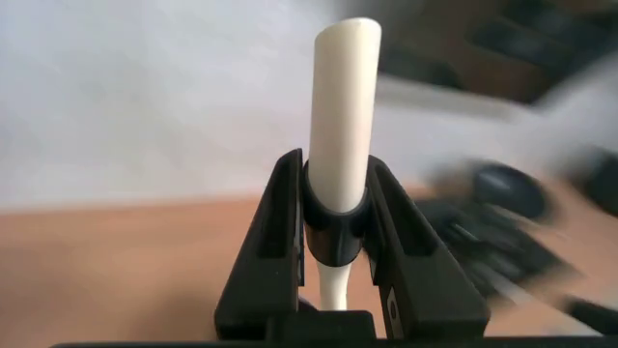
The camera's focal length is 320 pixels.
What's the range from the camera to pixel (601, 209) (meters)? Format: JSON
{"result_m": 1.223}
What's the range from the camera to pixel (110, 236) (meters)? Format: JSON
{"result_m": 0.616}
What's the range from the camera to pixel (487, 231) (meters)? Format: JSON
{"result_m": 1.017}
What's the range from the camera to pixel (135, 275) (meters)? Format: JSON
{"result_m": 0.563}
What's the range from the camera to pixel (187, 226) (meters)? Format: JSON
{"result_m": 0.700}
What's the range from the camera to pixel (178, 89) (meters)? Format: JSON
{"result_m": 0.596}
